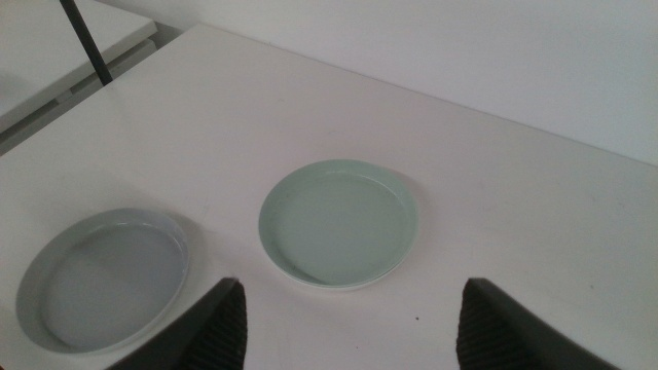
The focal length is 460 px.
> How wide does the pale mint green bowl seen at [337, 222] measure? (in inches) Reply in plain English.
The pale mint green bowl seen at [337, 222] measures 7.2 in across.
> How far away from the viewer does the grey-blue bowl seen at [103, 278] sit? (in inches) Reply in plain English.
The grey-blue bowl seen at [103, 278] is at a depth of 20.8 in.
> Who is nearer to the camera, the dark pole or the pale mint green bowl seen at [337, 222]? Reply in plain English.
Weighing the dark pole against the pale mint green bowl seen at [337, 222] for camera distance, the nearer is the pale mint green bowl.
